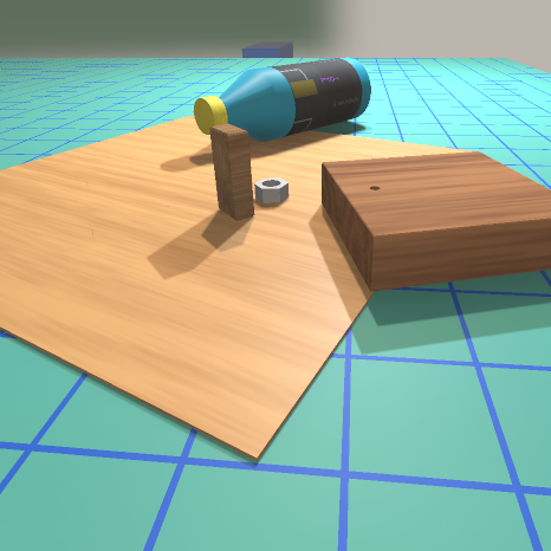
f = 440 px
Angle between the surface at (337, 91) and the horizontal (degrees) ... 77
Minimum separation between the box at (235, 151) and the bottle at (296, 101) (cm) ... 10.2
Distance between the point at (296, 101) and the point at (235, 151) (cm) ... 16.6
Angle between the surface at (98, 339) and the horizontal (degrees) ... 0
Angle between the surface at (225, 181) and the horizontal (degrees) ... 90
